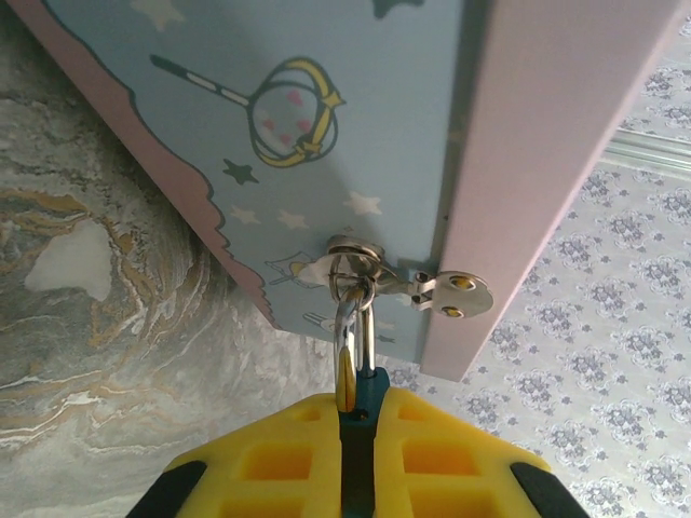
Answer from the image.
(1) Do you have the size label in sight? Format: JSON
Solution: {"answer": false}
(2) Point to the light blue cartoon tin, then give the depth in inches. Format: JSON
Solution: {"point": [324, 119], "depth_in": 2}
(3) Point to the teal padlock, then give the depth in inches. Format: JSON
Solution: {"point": [364, 391], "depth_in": 3}
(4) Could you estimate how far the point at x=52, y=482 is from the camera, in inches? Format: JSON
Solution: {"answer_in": 4}
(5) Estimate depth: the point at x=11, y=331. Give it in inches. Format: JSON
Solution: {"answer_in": 3}
